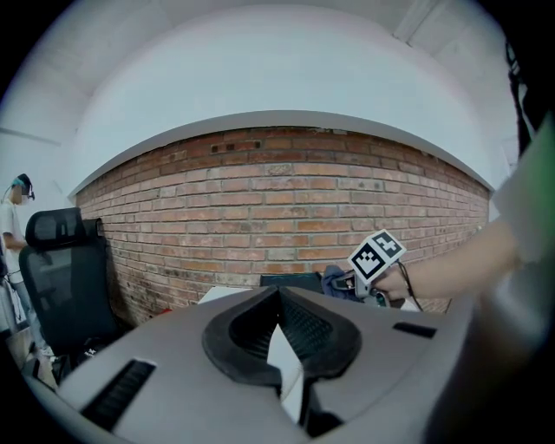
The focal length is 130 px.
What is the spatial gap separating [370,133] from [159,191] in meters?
1.047

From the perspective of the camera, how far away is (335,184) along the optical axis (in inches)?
20.13

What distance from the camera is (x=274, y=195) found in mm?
521

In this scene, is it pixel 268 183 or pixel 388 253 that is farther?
pixel 268 183

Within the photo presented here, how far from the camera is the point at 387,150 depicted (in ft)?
1.604

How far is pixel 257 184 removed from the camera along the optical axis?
1.704 feet

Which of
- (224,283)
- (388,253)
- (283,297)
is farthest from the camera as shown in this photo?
(224,283)

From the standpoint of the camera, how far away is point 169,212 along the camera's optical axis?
21.20 inches

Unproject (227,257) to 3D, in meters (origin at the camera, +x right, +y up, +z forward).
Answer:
(-0.220, -0.158, 0.543)

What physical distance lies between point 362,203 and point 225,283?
0.716 m

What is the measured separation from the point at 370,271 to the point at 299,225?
346 mm

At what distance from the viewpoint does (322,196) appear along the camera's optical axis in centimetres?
51.6

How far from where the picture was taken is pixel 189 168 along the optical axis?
1.711 ft

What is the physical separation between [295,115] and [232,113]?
0.713 ft

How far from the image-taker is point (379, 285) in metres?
0.206

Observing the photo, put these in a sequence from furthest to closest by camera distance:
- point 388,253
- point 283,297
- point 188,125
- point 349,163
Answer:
point 349,163
point 188,125
point 388,253
point 283,297

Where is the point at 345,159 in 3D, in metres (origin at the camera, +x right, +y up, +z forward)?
(0.295, 0.275, 0.501)

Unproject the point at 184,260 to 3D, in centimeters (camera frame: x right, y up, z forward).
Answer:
(-45.9, -19.0, 55.2)

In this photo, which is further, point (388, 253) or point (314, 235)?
point (314, 235)

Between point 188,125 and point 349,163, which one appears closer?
point 188,125

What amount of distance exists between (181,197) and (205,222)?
17.7cm

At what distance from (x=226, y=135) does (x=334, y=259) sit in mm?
730

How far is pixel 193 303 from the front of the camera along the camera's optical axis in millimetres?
567
